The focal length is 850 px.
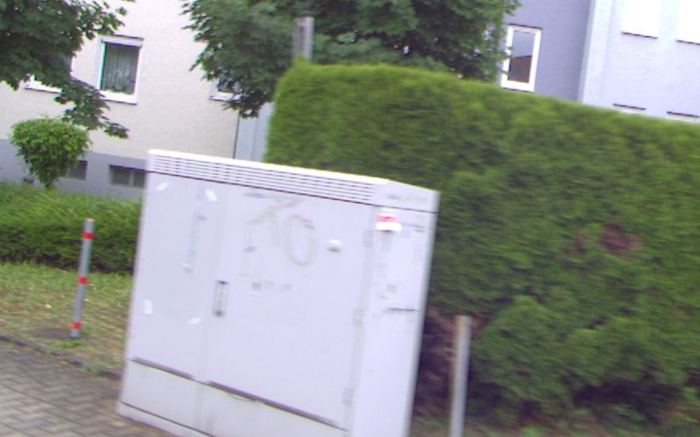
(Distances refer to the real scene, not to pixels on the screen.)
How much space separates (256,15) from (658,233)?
626 cm

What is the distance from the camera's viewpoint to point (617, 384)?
4.96 m

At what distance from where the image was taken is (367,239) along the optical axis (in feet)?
13.5

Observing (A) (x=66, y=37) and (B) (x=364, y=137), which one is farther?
(A) (x=66, y=37)

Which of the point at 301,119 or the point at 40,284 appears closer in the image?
the point at 301,119

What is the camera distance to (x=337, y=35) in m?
10.9

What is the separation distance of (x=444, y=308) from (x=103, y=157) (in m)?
15.1

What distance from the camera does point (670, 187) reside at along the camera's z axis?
463cm

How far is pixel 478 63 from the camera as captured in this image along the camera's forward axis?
431 inches

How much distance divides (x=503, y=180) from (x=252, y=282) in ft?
4.77

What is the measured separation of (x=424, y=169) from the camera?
15.5 ft

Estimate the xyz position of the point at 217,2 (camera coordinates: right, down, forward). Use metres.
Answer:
(-1.39, -2.25, 9.47)

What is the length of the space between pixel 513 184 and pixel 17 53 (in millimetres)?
9249

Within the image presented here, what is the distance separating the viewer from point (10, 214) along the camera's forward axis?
37.8ft

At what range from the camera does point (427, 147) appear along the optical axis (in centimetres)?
472

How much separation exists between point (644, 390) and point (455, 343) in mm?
1268

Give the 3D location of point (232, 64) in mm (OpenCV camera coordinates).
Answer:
(-1317, -1723, 10146)

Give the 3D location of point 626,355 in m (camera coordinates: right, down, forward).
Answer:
(1.58, 0.76, 4.70)

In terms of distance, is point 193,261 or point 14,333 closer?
point 193,261

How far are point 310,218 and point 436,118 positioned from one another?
0.94 metres

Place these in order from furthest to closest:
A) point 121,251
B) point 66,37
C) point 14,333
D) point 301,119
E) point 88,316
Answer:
point 66,37
point 121,251
point 88,316
point 14,333
point 301,119

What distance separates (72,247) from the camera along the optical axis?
1095 cm

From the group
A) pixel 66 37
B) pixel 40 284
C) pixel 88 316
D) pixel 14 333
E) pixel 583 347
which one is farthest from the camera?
pixel 66 37
